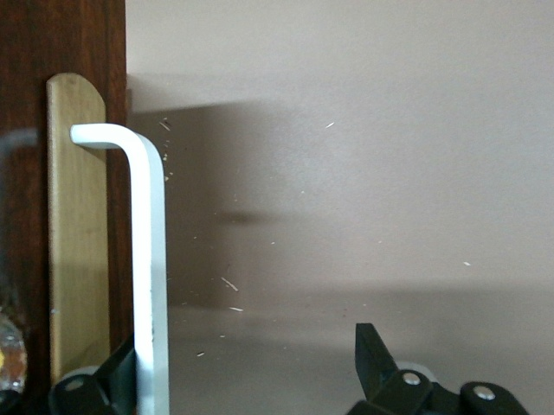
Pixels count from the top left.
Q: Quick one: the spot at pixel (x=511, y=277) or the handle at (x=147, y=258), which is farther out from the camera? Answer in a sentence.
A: Given the handle at (x=147, y=258) and the spot at pixel (x=511, y=277), the farther one from the lens is the spot at pixel (x=511, y=277).
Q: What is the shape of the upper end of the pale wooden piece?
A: Rounded
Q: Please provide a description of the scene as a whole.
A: A white handle attached to a light wooden strip stands out against a dark brown wooden panel on the left. The rest of the view is mostly a plain greyish surface with soft shadows and scattered small pale flecks. Black gripper parts with visible screws extend into the bottom of the frame.
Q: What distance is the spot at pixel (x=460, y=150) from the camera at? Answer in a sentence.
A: The spot at pixel (x=460, y=150) sits 244 mm from the camera.
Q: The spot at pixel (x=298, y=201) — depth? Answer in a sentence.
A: From the viewpoint of this photo, the spot at pixel (x=298, y=201) is 266 mm away.
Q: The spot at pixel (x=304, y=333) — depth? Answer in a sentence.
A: The z-distance from the camera to the spot at pixel (x=304, y=333) is 265 mm.
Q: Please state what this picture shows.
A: The picture shows a white, bent handle mounted on a pale wooden strip against a dark brown wooden panel, beside a plain greyish surface.
